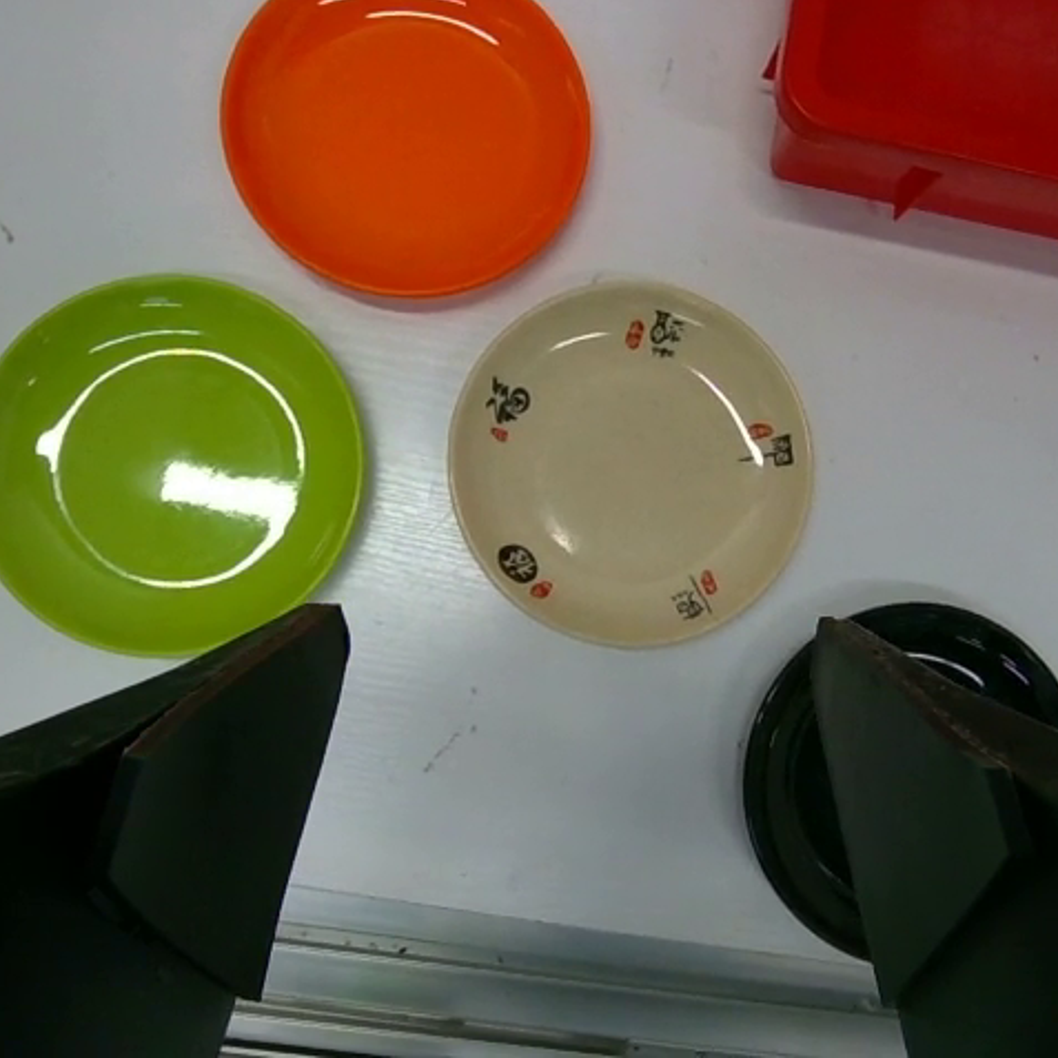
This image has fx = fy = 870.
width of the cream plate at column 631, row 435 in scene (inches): 6
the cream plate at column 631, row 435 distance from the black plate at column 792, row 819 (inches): 7
